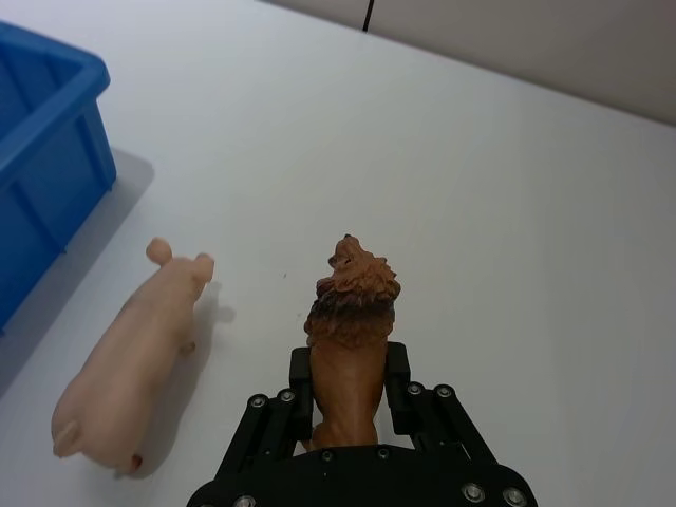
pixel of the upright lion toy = 355,290
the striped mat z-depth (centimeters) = No striped mat visible
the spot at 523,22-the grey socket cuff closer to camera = Not visible
